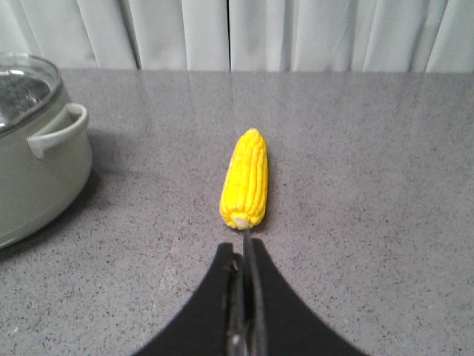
What direction, left or right, puts the gripper in line with the pot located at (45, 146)? -> left
What is the distance that the fingertips are from the yellow corn? -> approximately 287 mm
fingertips to the pot, forward component along the approach axis only? -> approximately 241 mm
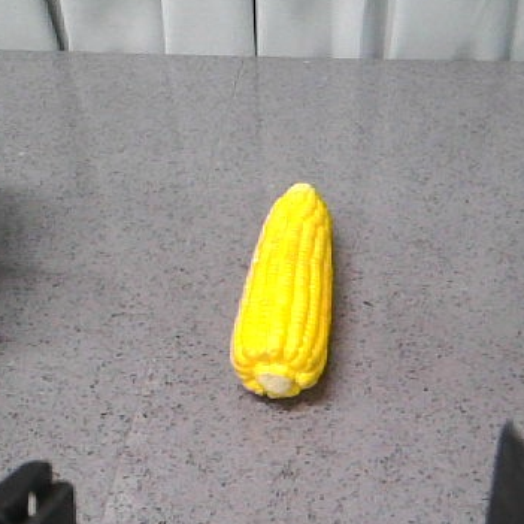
What is the distance that the fingertips are from the yellow corn? -> approximately 259 mm
